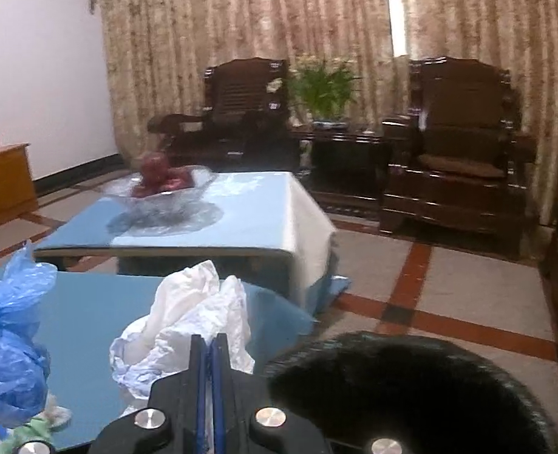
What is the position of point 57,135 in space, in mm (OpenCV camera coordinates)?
(-2185, -971, 3204)

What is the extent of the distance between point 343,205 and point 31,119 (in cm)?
292.8

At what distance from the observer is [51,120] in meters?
3.106

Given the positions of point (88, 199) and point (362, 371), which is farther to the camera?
point (88, 199)

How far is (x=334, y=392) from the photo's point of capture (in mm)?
368

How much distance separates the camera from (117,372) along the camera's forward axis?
0.402 ft

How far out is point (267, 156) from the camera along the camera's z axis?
2480 mm

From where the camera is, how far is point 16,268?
188 mm

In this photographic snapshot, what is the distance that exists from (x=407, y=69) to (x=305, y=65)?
79.5 centimetres

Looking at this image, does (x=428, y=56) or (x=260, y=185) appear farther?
(x=428, y=56)

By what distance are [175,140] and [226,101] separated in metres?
0.549

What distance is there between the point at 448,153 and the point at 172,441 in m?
2.416

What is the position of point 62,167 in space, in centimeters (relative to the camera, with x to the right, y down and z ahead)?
(-218.0, -64.7, 333.0)

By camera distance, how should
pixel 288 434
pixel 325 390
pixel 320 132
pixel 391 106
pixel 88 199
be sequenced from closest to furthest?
pixel 288 434 → pixel 325 390 → pixel 320 132 → pixel 391 106 → pixel 88 199

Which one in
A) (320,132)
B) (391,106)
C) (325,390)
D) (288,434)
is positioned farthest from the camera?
(391,106)

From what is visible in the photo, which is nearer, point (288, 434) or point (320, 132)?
point (288, 434)

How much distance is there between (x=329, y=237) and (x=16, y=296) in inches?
42.50

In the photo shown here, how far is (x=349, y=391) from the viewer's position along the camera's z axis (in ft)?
1.214

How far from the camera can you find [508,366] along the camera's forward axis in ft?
3.265

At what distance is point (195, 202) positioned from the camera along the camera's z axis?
818 millimetres

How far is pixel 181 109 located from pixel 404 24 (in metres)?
2.168

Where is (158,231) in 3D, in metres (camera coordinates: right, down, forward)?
(-0.251, 0.009, 0.756)

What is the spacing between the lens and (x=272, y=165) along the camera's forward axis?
250.0 cm
